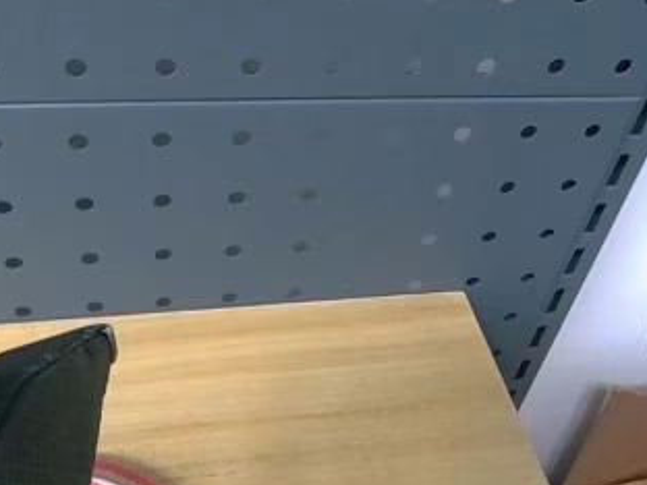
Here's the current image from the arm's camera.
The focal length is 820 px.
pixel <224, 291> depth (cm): 31.0
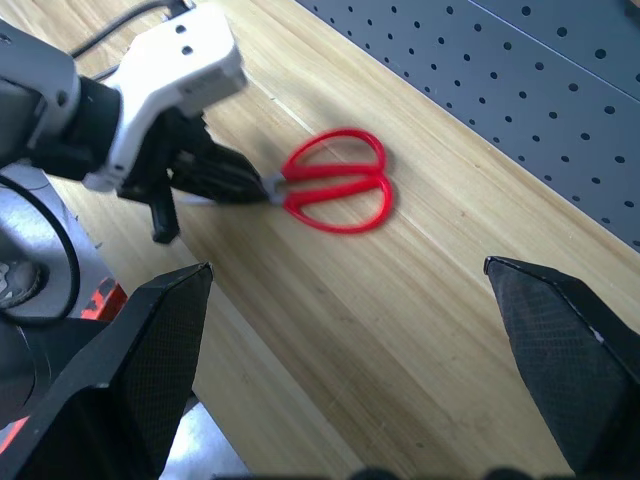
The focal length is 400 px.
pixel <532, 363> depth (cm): 8.4
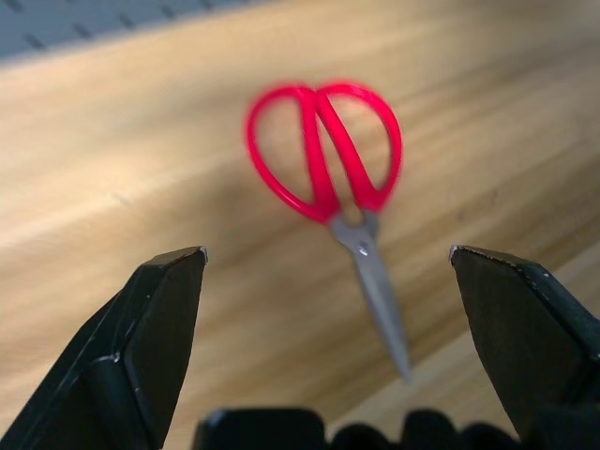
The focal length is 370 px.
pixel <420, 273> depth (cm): 18.7
